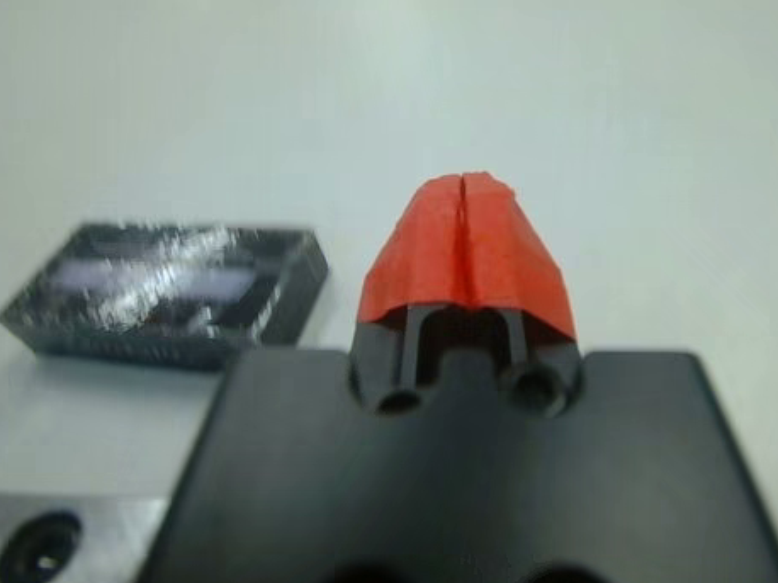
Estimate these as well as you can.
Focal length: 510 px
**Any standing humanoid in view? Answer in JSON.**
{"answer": false}

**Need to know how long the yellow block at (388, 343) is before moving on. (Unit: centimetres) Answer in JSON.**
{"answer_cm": null}

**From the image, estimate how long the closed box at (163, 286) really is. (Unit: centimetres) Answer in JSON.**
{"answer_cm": 11.3}

